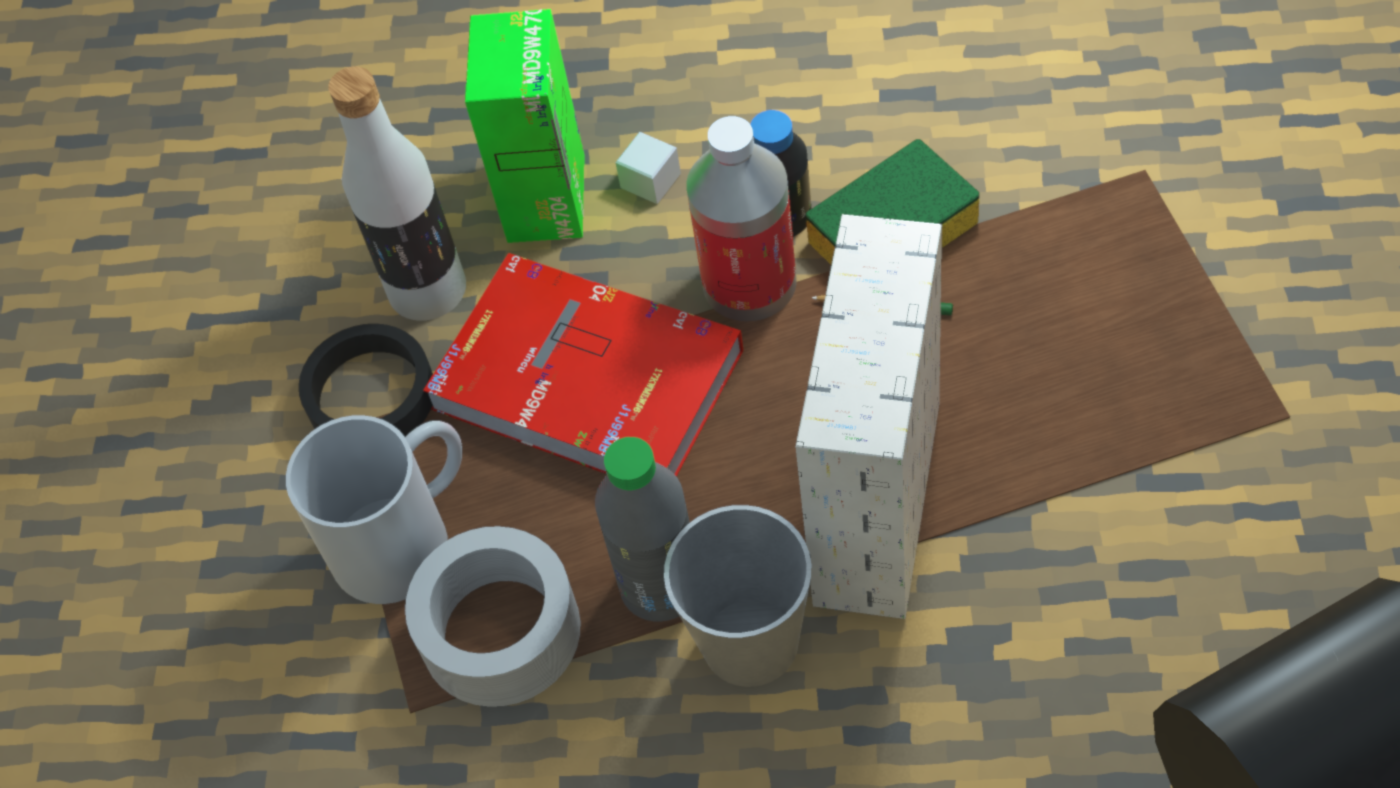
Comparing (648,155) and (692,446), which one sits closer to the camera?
(692,446)

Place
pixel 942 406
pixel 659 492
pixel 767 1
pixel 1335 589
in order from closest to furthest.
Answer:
pixel 659 492, pixel 1335 589, pixel 942 406, pixel 767 1

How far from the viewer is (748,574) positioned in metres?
1.271

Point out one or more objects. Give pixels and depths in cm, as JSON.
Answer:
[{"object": "mug", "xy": [361, 485], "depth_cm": 134.2}]

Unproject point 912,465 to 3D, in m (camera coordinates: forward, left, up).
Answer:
(1.184, -0.129, -0.044)

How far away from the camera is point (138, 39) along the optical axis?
163.5cm

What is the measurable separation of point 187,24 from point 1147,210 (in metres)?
0.808

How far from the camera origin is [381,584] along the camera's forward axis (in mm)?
1300

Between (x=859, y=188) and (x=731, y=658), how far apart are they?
39.6 centimetres

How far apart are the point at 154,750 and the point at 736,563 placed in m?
0.405

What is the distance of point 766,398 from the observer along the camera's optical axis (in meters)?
1.382

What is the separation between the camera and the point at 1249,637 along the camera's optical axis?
1253mm

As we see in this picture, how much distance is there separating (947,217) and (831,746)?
402mm

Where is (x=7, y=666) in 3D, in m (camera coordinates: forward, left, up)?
(1.329, 0.473, -0.186)

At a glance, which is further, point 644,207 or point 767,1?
point 767,1

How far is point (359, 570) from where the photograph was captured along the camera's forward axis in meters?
1.283

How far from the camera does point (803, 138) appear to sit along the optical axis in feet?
4.948

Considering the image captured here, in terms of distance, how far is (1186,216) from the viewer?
1.434m
